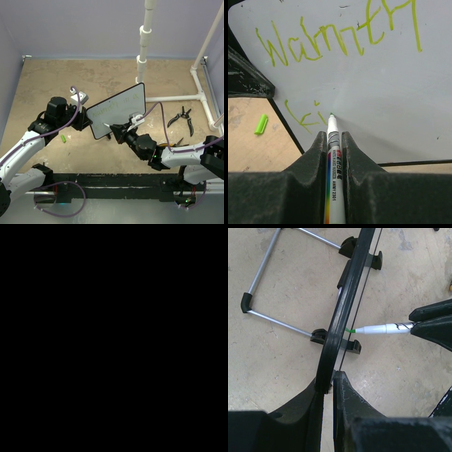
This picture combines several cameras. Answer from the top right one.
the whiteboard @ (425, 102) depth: 18cm.
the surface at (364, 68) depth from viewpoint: 17cm.
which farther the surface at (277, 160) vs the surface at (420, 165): The surface at (277, 160).
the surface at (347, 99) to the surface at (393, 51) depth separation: 4cm.
